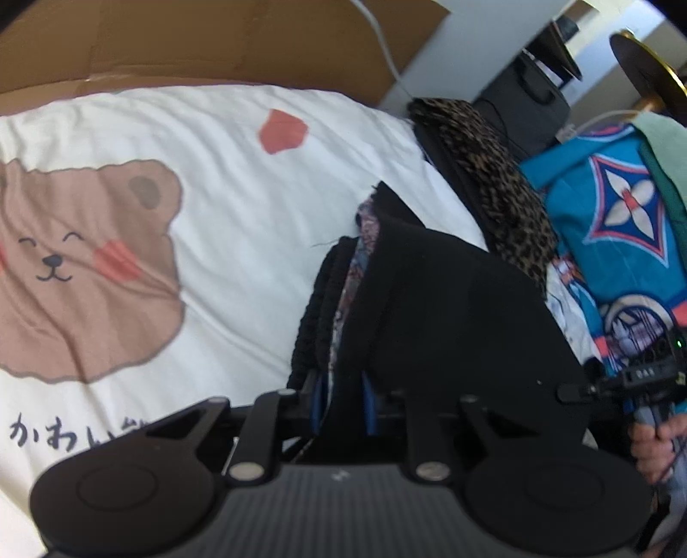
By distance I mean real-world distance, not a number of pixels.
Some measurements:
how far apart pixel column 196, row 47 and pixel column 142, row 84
79 mm.
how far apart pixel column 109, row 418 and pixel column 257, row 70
421 mm.
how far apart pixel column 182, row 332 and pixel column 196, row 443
125 mm.
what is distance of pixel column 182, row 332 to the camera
175 mm.
